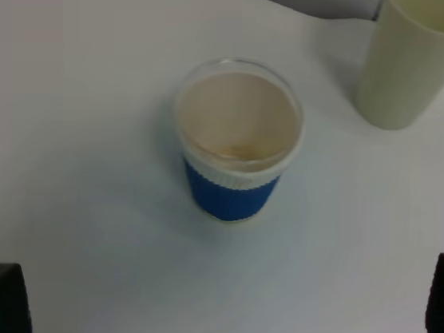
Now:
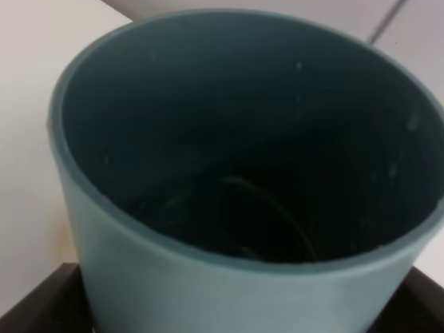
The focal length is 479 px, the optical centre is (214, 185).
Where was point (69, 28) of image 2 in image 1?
out of view
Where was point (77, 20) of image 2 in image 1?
out of view
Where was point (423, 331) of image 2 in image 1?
on the gripper
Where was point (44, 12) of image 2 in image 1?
out of view
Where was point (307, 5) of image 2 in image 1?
out of view
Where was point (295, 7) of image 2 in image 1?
out of view
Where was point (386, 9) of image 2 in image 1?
out of view
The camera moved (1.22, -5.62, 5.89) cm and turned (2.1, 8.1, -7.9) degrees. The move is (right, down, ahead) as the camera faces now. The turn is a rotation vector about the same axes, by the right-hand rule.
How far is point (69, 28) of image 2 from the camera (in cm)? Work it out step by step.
In image 1: out of view, so can't triangulate
Estimated depth ≈ 40.6 cm
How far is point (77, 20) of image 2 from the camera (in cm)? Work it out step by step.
In image 1: out of view, so can't triangulate
Estimated depth ≈ 41.4 cm
